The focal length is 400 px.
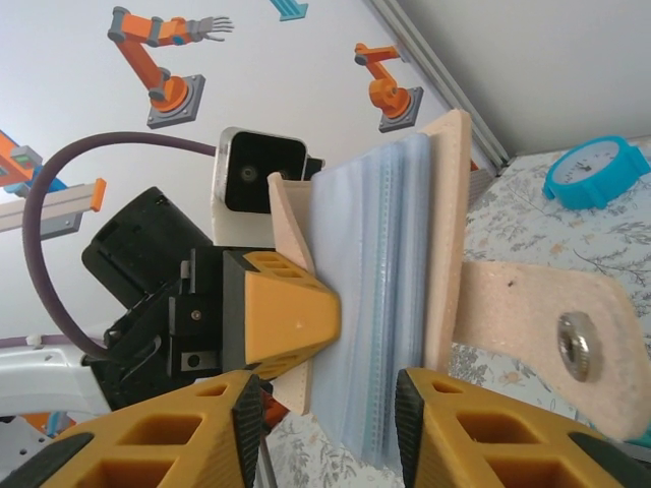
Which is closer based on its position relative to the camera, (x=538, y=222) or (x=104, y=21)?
(x=538, y=222)

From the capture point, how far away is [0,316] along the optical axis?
62.6cm

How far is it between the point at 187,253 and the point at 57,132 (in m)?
0.525

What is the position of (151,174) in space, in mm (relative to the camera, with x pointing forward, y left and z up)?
(670, 295, 116)

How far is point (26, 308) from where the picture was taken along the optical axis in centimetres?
63.5

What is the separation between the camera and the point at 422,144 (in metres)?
0.109

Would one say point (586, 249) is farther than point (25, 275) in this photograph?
No

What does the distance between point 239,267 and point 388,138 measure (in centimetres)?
69.0

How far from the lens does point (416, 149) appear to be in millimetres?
109

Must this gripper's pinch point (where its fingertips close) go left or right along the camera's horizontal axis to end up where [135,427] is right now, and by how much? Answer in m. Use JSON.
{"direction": "left", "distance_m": 0.032}

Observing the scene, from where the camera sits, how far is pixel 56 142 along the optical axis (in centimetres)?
62.6

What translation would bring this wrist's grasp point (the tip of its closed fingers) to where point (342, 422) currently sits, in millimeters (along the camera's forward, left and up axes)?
(32, -4, -22)

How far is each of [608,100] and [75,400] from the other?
78.3cm

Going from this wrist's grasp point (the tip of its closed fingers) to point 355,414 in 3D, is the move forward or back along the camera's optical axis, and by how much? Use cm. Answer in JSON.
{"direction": "forward", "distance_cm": 2.6}

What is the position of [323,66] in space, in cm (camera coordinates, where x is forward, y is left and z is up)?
(74.1, 0.5, 32.8)

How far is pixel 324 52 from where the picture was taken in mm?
739

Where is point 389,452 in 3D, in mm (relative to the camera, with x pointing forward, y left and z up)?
(113, -18, -60)

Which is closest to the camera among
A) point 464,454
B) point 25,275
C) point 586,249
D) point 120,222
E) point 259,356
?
point 464,454

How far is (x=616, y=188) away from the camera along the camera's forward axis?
19.92 inches

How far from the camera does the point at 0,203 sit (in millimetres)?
611

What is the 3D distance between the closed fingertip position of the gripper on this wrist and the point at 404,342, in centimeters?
2.9

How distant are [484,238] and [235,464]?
0.652m

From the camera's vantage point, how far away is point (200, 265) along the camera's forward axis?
0.639 feet

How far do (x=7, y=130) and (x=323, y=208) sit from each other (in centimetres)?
68.4

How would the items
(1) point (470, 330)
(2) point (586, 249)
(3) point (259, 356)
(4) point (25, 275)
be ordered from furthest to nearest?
(4) point (25, 275)
(2) point (586, 249)
(3) point (259, 356)
(1) point (470, 330)

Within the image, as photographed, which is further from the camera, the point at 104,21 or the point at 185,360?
the point at 104,21

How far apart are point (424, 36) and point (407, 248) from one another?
804 mm
